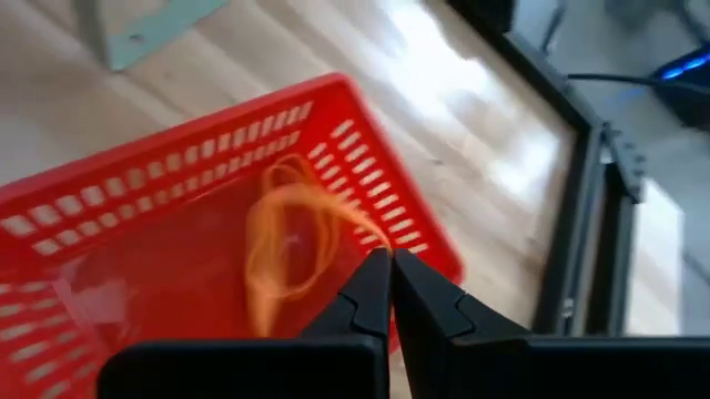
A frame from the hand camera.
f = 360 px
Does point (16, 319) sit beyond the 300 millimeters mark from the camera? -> No.
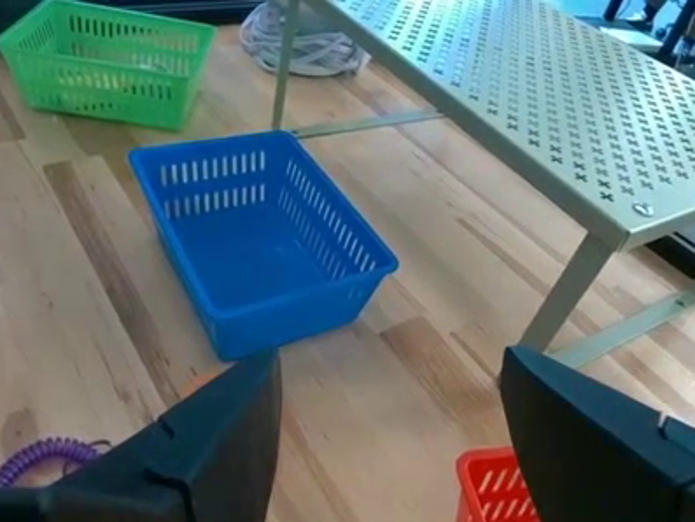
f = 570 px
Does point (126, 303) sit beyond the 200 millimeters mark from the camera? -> Yes.
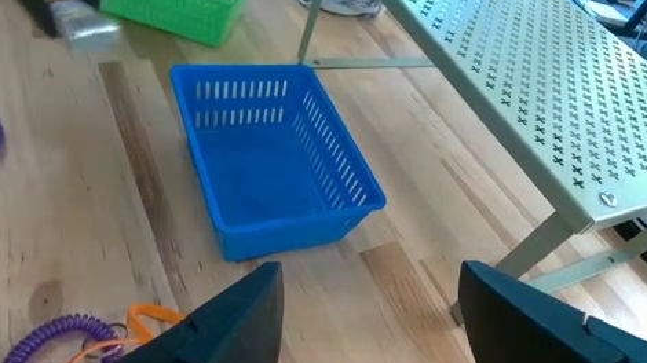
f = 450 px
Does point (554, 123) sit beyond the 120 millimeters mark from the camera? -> Yes.
